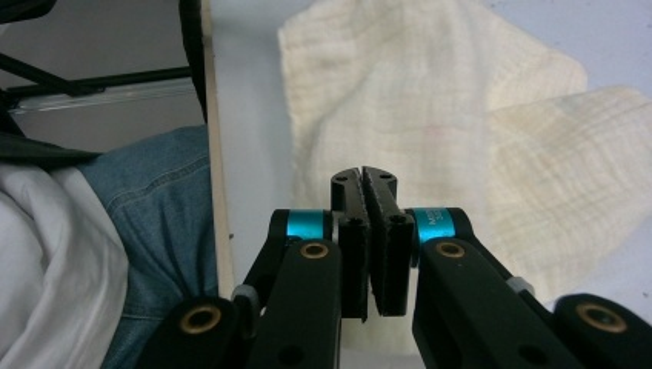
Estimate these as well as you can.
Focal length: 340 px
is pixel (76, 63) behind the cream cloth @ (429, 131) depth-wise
Yep.
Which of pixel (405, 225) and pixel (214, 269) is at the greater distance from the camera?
pixel (214, 269)
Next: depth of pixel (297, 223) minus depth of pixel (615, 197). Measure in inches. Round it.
-4
